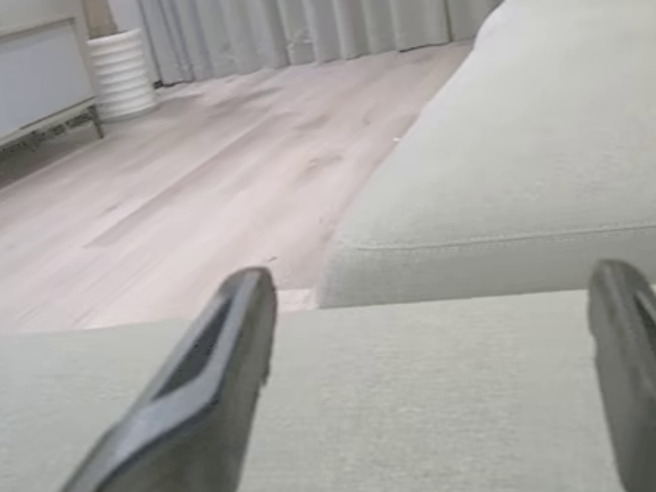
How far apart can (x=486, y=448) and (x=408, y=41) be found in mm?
3746

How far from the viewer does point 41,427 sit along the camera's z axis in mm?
434

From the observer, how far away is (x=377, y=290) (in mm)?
686

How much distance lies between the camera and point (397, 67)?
3.443 m

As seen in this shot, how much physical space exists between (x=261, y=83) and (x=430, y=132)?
2.984 meters

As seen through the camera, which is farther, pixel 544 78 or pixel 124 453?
pixel 544 78

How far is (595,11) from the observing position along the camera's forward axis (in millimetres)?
1420

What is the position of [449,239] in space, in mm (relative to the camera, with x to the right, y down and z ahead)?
(105, -5, 666)

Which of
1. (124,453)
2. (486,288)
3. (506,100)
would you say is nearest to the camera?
(124,453)

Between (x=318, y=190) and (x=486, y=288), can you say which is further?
(x=318, y=190)

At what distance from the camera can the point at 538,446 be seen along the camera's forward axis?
31.0 cm

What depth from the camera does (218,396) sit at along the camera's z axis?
8.8 cm

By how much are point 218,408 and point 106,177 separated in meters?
2.678

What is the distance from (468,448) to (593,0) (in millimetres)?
1565

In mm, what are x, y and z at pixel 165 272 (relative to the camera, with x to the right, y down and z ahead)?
(-343, 57, 1717)

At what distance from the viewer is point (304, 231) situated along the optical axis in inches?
68.94

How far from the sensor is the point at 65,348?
0.543m

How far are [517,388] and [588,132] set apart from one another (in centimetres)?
45.4

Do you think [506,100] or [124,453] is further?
[506,100]

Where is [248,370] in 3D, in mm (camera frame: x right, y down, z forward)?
(-9, 15, 96)

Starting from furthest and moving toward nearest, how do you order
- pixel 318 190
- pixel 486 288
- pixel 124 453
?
pixel 318 190 → pixel 486 288 → pixel 124 453

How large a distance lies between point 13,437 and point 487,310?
0.872 ft

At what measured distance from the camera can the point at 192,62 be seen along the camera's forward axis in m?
4.322
